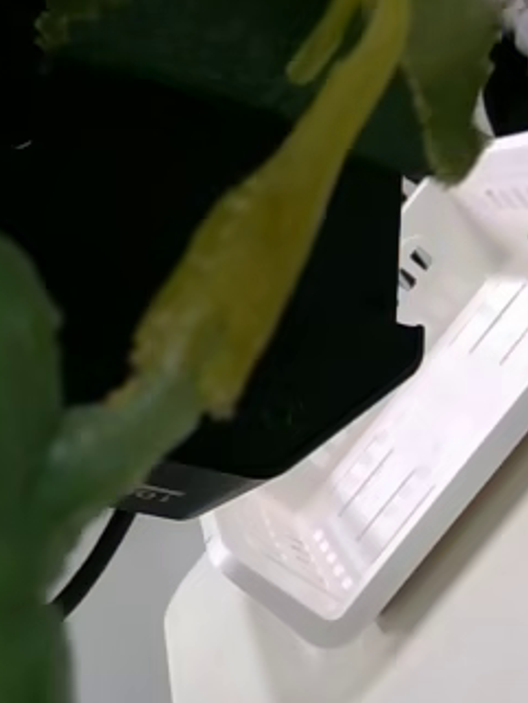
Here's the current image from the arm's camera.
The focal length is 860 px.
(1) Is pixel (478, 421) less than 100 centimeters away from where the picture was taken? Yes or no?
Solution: yes
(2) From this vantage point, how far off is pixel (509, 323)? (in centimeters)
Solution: 69.6
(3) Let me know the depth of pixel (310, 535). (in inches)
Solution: 29.1
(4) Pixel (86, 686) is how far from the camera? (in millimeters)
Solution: 2518
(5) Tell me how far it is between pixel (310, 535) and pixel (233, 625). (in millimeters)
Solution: 116
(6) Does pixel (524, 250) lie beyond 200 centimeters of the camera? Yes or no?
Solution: no
